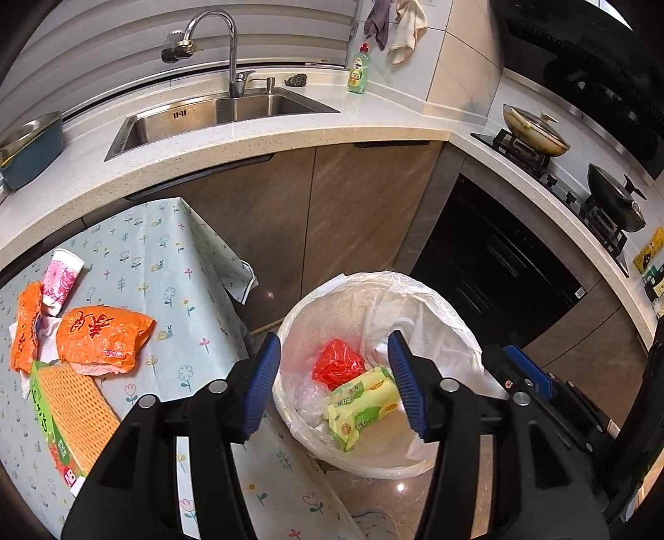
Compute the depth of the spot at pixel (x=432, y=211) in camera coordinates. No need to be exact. 92 centimetres
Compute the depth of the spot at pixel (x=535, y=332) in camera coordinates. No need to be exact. 68 centimetres
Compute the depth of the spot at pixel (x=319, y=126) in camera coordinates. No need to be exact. 47 centimetres
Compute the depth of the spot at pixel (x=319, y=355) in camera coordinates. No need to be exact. 42 centimetres
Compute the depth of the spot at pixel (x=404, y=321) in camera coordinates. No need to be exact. 36 centimetres
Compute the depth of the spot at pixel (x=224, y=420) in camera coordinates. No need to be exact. 6 centimetres
